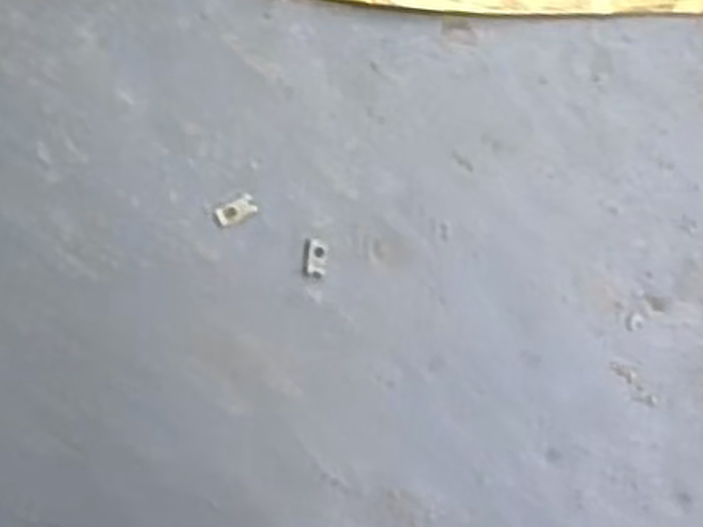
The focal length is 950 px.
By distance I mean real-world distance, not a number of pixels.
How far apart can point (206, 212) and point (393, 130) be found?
0.426ft

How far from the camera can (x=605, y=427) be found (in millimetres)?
618

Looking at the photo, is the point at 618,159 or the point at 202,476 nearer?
the point at 202,476

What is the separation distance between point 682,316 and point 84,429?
1.286 ft

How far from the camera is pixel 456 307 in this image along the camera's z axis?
1.995ft

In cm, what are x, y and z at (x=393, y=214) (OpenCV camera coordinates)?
(2.7, -3.0, 60.8)

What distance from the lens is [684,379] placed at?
0.631 metres

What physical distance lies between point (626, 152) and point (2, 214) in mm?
396

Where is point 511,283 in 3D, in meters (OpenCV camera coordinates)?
(0.104, 0.014, 0.616)

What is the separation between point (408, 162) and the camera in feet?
2.015

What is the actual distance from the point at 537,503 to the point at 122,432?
10.42 inches

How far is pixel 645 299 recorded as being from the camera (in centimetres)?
63.1

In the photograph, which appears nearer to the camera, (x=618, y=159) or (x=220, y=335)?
(x=220, y=335)

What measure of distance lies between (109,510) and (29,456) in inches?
2.21

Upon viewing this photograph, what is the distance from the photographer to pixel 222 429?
573 mm

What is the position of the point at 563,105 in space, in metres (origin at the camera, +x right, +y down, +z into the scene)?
(0.139, -0.102, 0.632)

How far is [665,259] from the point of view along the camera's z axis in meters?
0.633

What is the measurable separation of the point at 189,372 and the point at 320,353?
80 mm

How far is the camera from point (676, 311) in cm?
63.3

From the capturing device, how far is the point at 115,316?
572mm
